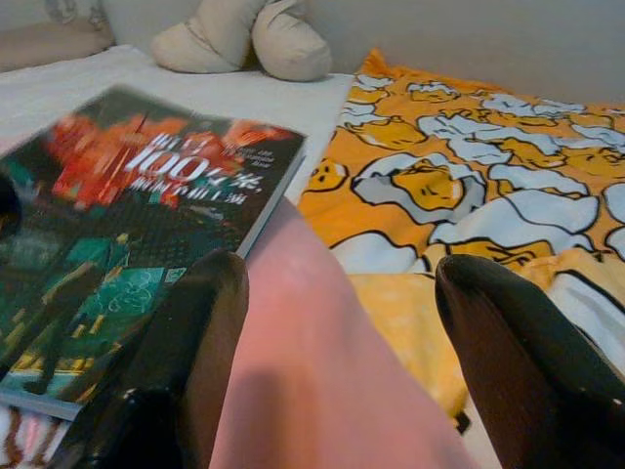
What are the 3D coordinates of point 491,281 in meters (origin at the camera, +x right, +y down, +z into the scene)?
(0.036, 0.010, 0.080)

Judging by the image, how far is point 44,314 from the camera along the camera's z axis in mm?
140

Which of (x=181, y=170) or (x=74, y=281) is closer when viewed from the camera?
(x=74, y=281)

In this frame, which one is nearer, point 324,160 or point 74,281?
point 74,281

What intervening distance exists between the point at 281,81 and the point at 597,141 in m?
0.708

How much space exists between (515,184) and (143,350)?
584mm

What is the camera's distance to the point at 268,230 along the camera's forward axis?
0.208m

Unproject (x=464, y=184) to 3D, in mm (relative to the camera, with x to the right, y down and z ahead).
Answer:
(207, -64, 535)

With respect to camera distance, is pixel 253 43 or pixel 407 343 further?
pixel 253 43

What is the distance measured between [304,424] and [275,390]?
0.053 ft

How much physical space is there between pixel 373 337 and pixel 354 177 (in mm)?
338

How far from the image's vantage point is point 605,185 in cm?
56.5

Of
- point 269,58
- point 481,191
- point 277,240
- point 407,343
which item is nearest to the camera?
point 277,240

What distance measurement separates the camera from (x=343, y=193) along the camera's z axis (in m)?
0.486

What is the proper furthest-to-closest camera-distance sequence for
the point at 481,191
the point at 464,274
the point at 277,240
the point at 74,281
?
the point at 481,191
the point at 277,240
the point at 74,281
the point at 464,274

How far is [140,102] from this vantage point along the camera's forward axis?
0.269 meters

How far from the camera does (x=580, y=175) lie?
596mm

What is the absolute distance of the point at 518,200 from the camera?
1.638 ft

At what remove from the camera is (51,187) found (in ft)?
0.639

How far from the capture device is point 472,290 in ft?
0.271

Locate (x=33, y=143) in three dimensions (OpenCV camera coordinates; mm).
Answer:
(-152, -49, 221)

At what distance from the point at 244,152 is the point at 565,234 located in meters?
0.382
